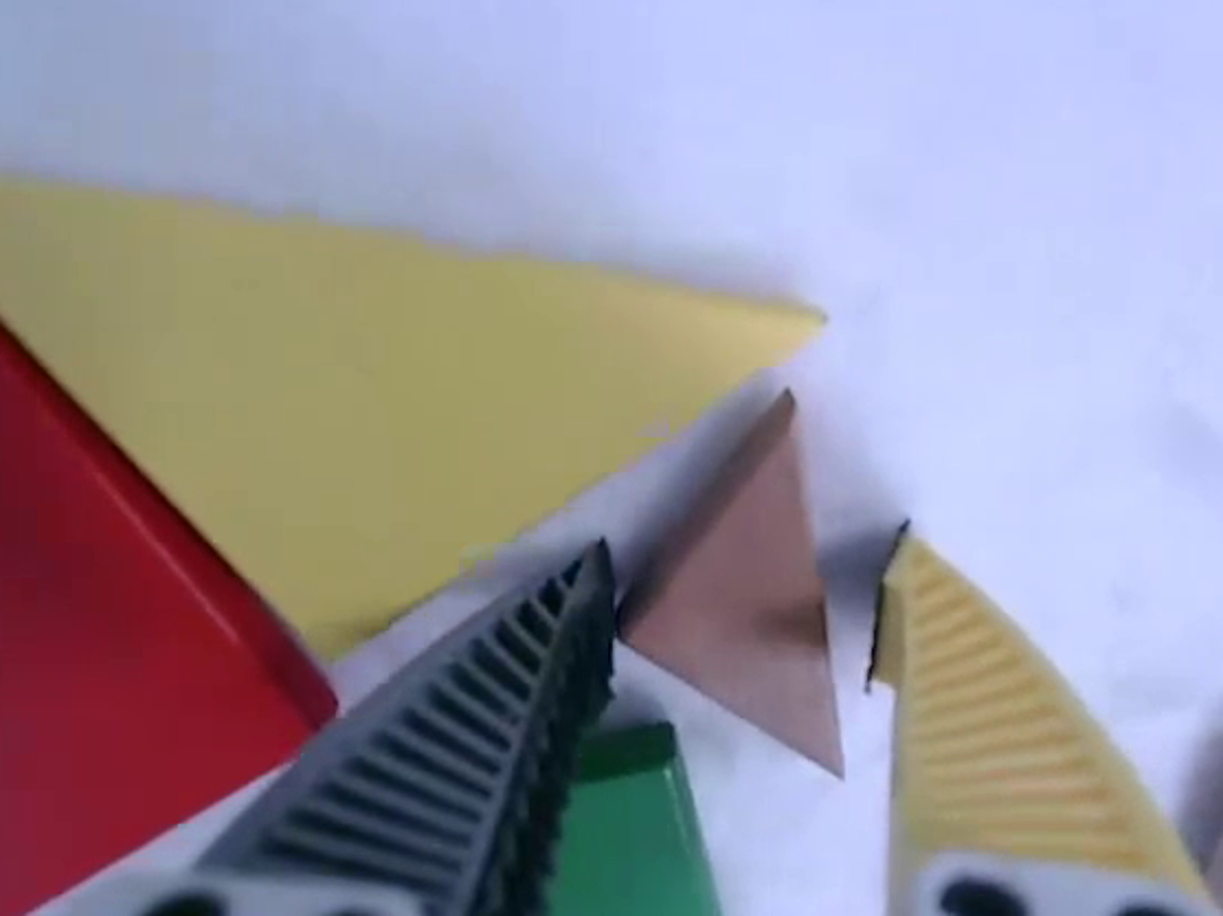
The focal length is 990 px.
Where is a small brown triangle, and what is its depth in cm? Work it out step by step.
Location: (747, 611)
Opposite edges: (623, 604), (821, 582)
Apparent size = √((821 - 623)² + (604 - 582)²) = 199 px
Actual size ≈ 2.3 cm
Distance = focal length · actual size / apparent size = 990 · 2.3 / 199 = 11.4 cm
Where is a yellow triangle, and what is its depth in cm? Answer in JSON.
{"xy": [365, 405], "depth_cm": 10.4}
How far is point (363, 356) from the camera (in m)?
0.102
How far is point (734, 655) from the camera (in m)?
0.113
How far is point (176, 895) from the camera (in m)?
0.073
